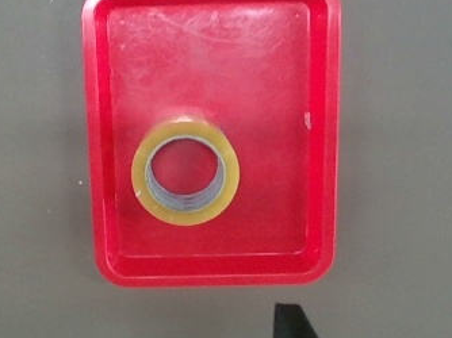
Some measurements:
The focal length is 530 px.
1. how far r the fingers from the tape at (x=186, y=211)
15.4 inches
